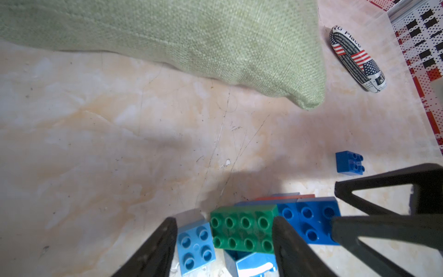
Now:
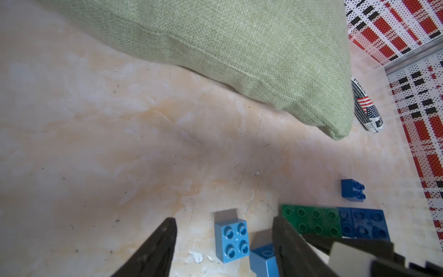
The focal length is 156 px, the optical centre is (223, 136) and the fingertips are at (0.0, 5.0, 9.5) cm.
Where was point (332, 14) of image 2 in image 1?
out of view
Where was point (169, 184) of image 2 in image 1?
[110, 194]
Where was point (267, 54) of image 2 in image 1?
[177, 7]
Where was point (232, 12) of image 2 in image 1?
out of view
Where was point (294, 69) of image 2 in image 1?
[223, 22]
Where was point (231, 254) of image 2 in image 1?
[189, 265]
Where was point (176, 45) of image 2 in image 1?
[60, 19]
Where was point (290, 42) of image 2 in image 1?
out of view
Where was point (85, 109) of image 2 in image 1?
out of view
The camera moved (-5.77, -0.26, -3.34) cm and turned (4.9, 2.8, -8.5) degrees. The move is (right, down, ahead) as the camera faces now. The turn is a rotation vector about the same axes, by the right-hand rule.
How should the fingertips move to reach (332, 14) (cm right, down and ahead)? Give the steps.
Match in image 1: out of view, so can't triangulate
Depth by eye ≈ 13.9 cm
Right of the camera ≈ 9.7 cm
Down from the camera ≈ -10.3 cm
From the fingertips = (right, down, depth) - fingertips = (9.7, -10.3, 13.9) - (0.0, 5.0, 9.5) = (9.7, -15.3, 4.4) cm
Between the fingers? no
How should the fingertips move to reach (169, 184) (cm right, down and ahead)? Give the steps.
Match in image 1: (110, 194)
Lens distortion: small
Corrected for the turn = (110, 194) rotated by (-4.9, -2.8, 8.5) degrees = (85, 193)
Parallax in x = 85 - 169 = -84 px
Pixels from centre = 85 - 223 = -138 px
Depth = (focal length * move right - pixels from centre * move ahead) / parallax = (156 * (-5.77) - (-138) * (-3.34)) / (-84) = (-900.12 - 460.92) / (-84) = -1361.04 / (-84) = 16.2 cm
Right of the camera ≈ -5.7 cm
Down from the camera ≈ 4.6 cm
From the fingertips = (right, down, depth) - fingertips = (-5.7, 4.6, 16.2) - (0.0, 5.0, 9.5) = (-5.7, -0.4, 6.7) cm
Between the fingers? no
